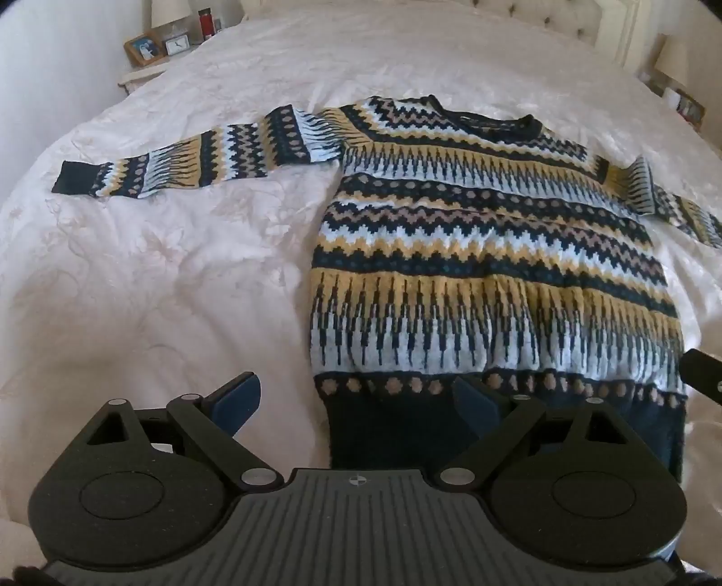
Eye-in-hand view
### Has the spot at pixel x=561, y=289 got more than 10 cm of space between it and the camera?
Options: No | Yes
Yes

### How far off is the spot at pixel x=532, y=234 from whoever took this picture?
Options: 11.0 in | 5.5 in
11.0 in

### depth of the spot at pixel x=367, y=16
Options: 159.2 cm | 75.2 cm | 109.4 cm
75.2 cm

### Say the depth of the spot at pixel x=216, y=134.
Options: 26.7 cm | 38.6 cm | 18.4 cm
38.6 cm

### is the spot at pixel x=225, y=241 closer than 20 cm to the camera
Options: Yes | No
No

